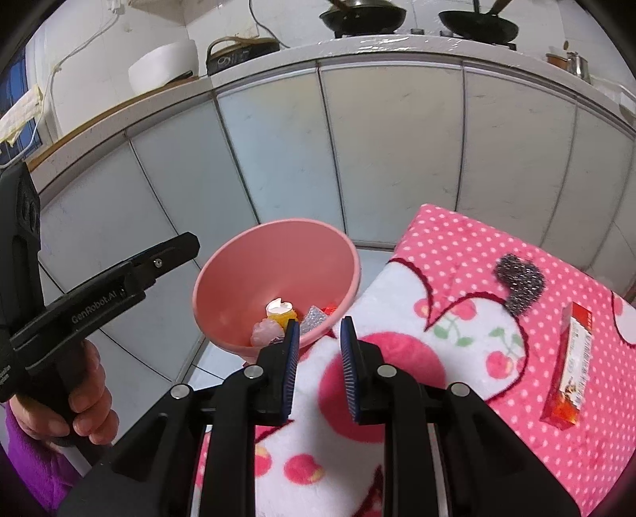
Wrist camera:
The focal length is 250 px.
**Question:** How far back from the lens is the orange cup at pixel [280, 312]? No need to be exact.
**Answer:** about 0.44m

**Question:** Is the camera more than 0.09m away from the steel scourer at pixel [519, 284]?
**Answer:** yes

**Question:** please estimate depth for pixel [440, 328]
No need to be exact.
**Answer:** about 0.21m

